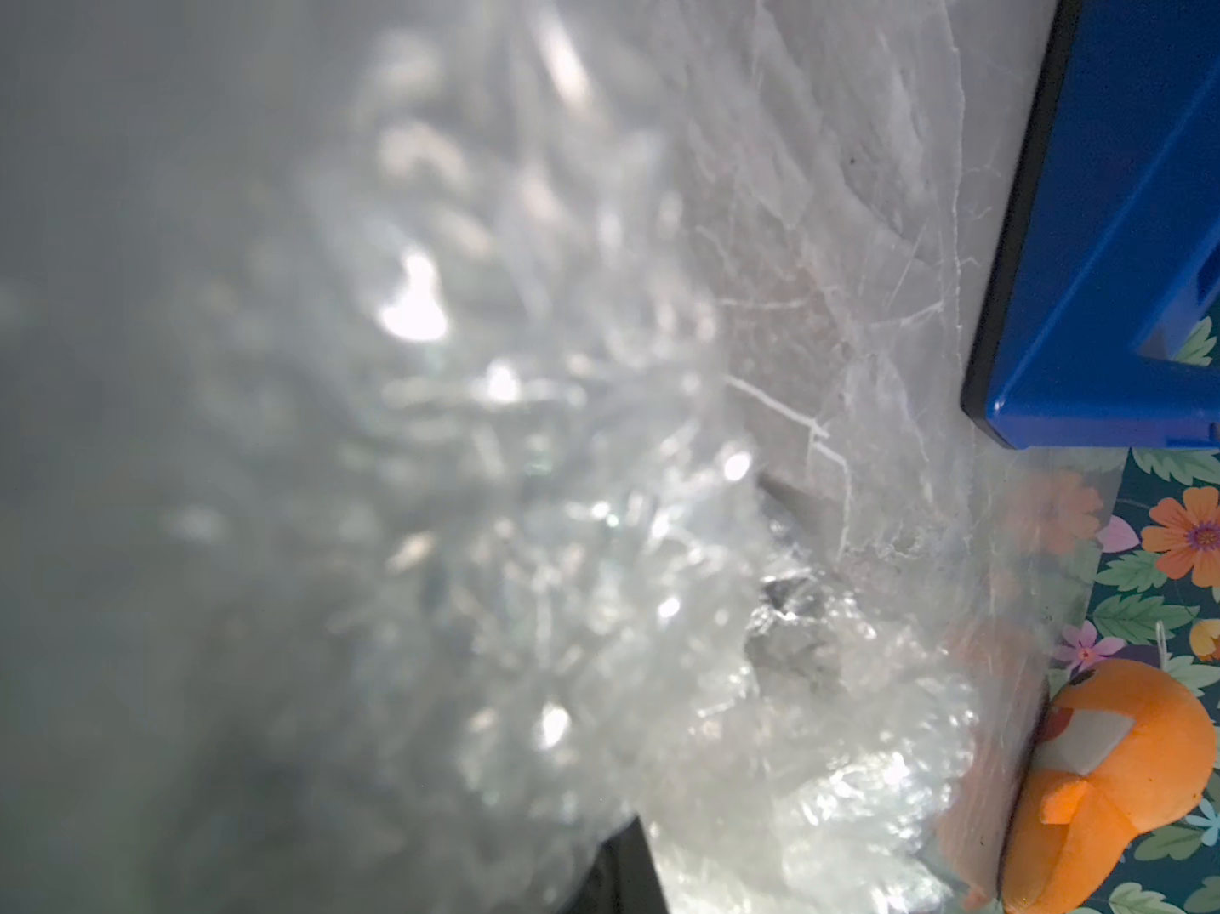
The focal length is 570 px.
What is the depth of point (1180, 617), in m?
0.542
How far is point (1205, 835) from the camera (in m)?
0.523
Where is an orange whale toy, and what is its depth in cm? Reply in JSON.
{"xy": [1120, 770], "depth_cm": 41.5}
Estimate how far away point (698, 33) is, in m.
0.092
